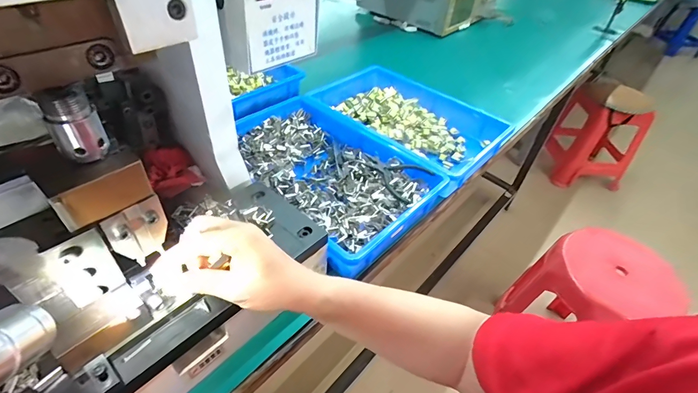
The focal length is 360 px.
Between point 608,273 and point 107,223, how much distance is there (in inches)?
39.78

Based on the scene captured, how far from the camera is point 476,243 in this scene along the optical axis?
160.1cm

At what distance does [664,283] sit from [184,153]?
39.62 inches

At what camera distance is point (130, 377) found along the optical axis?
302 mm

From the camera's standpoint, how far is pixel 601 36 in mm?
1221

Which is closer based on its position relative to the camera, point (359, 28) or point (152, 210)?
point (152, 210)

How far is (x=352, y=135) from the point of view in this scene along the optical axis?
675 millimetres

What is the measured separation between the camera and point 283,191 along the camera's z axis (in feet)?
1.91

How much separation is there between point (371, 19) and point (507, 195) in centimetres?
92.2

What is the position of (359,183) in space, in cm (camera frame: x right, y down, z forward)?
(1.8, -2.2, 59.6)

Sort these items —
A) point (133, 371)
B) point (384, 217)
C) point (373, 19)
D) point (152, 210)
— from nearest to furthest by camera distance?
1. point (152, 210)
2. point (133, 371)
3. point (384, 217)
4. point (373, 19)

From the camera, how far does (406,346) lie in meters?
0.35

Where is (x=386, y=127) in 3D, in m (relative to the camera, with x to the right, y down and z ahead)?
(0.074, -0.136, 0.711)

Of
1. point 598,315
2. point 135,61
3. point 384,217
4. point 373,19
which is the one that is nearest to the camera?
point 135,61

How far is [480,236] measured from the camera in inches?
63.08

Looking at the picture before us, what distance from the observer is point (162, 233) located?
0.933 ft

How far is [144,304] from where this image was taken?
1.013ft

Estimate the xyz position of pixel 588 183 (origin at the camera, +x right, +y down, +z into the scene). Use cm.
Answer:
(116.1, -6.1, 173.7)

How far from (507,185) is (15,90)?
1634 mm

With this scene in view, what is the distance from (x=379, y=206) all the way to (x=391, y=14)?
96.8 cm

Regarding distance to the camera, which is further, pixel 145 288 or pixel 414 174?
pixel 414 174

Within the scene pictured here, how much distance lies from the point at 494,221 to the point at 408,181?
1.18m

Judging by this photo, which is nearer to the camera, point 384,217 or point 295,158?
point 384,217
